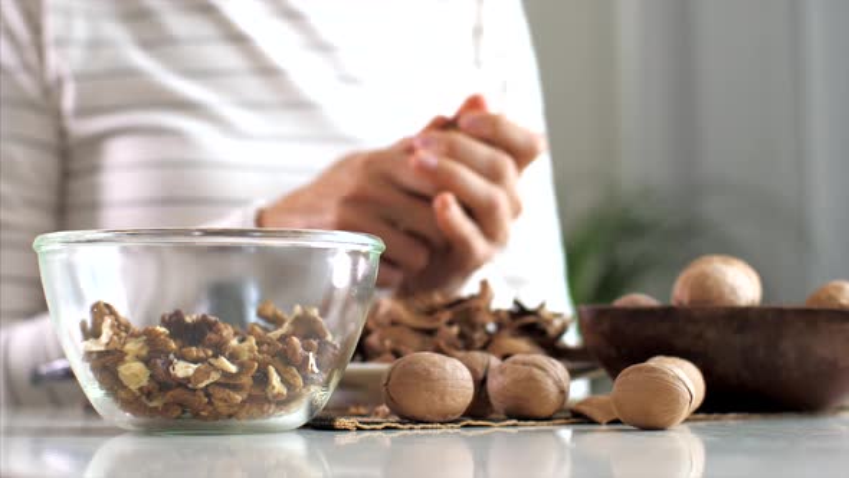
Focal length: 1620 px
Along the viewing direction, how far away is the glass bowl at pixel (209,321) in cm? 68.7 centimetres
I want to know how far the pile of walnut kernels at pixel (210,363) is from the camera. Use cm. 68.0 centimetres
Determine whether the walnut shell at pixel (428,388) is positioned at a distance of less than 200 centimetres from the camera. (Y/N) Y
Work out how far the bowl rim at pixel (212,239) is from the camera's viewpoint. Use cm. 69.6 centimetres
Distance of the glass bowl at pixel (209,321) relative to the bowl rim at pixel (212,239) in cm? 3.6 centimetres
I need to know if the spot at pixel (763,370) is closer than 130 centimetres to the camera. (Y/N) Y
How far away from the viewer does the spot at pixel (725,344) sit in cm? 77.8 centimetres
